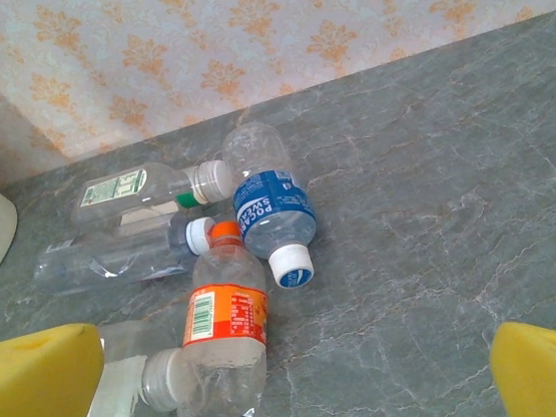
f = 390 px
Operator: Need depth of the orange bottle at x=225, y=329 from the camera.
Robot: I'd say 10.4 in.
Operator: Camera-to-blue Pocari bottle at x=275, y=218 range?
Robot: About 11.8 in.
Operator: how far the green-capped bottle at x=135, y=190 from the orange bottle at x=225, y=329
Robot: Around 7.3 in, point to point.
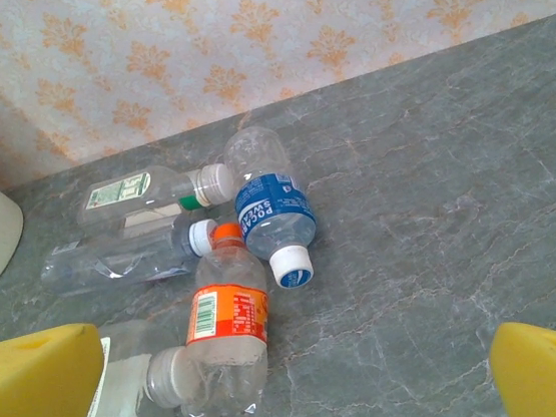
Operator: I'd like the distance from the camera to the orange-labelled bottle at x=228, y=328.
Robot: Roughly 10.8 in from the viewpoint.
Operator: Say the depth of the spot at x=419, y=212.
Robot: That's 13.0 in.
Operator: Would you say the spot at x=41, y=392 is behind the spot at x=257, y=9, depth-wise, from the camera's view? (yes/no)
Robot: no
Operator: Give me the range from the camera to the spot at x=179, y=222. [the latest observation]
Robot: Approximately 14.6 in.
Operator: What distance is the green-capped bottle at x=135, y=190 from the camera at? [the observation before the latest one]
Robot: 15.2 in or so.
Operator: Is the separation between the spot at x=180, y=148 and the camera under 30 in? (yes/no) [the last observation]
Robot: yes
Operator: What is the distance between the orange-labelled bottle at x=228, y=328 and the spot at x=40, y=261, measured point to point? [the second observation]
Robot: ~13.3 in
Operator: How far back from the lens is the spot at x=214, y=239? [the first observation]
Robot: 13.3 in, roughly.
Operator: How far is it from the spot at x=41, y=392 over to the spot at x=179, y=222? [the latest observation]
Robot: It comes to 11.8 in.
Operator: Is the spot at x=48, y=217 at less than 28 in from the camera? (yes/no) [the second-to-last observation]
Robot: yes
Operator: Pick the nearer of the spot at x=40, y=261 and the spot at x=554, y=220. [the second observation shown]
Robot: The spot at x=554, y=220 is closest.
